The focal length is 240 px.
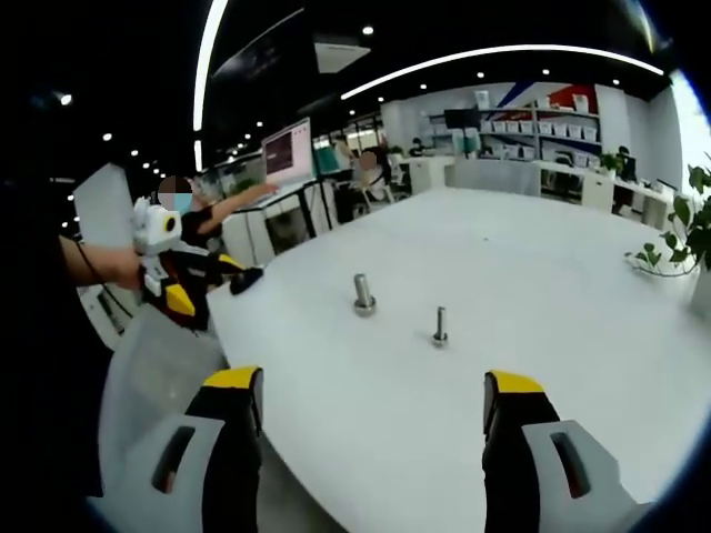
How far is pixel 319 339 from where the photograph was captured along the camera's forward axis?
32.8 centimetres

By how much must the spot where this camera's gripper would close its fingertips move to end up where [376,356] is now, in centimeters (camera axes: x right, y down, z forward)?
(1.2, 4.4, 15.6)

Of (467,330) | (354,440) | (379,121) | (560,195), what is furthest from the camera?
(379,121)

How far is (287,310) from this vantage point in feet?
1.33

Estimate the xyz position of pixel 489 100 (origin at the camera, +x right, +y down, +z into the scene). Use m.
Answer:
(2.345, -3.206, 3.057)

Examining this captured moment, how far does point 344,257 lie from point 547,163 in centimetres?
389.4

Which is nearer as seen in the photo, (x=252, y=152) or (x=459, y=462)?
(x=459, y=462)

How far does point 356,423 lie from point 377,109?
5464mm

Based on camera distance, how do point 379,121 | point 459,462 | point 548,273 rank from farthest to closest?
point 379,121
point 548,273
point 459,462

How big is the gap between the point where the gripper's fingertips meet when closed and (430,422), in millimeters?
122

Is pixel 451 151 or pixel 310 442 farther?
pixel 451 151

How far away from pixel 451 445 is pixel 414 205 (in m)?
0.83

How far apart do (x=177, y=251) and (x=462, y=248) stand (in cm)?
55.9

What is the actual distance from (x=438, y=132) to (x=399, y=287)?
4.58 m

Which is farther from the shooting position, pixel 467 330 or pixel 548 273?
pixel 548 273

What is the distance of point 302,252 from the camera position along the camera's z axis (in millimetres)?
645

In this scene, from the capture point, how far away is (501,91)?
111.24 inches

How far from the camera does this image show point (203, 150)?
3.51 m

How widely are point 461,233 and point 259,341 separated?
525mm

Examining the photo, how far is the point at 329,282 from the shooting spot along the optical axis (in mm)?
468

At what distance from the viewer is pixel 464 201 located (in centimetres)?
84.1

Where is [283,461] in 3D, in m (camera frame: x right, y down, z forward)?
(-0.079, 0.187, 0.168)

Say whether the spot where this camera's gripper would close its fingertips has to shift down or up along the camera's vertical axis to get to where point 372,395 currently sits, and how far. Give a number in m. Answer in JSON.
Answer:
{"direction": "down", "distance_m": 0.072}

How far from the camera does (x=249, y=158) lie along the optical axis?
4.04 m

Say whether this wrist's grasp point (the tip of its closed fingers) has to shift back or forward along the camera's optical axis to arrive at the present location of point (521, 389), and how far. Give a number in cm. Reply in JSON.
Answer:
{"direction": "back", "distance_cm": 4.5}

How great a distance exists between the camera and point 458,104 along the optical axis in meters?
3.40

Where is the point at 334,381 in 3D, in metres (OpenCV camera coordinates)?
(-0.034, 0.129, 0.257)
